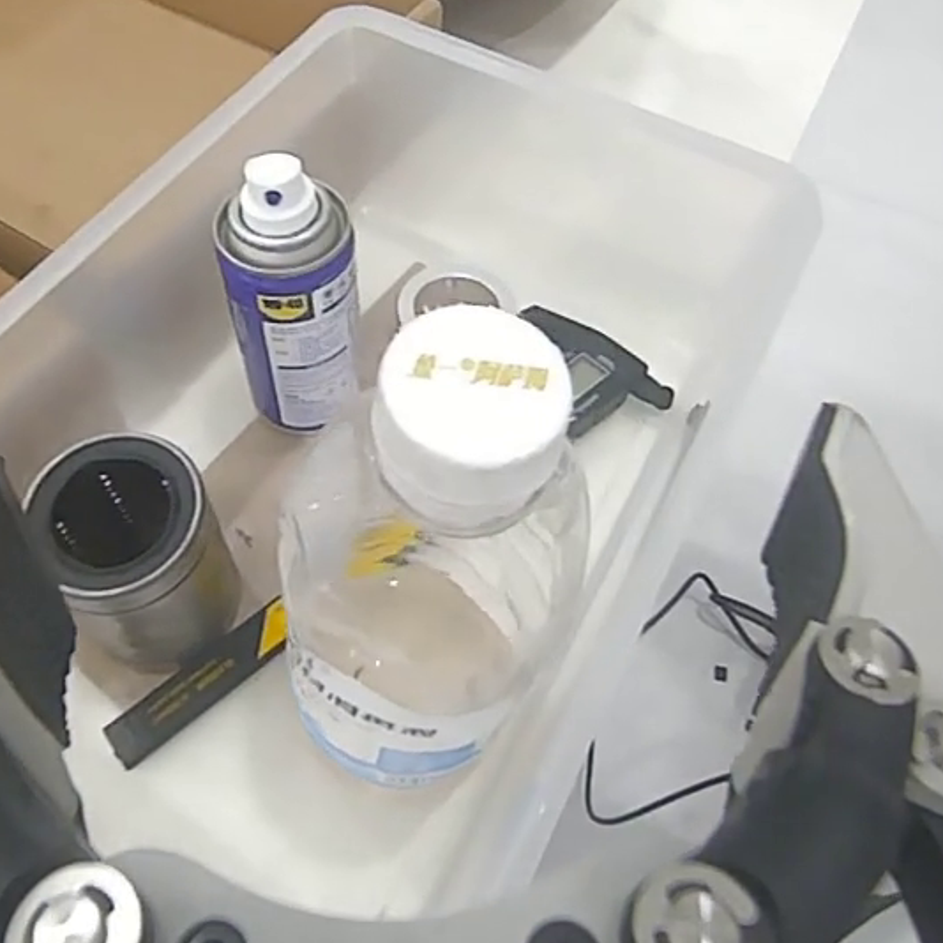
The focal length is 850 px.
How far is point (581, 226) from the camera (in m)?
0.358
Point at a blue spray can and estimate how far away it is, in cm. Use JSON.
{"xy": [283, 294], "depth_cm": 26.2}
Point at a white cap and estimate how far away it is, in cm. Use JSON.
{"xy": [475, 414], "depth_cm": 13.9}
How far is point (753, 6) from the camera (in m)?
0.512
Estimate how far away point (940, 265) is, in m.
1.355
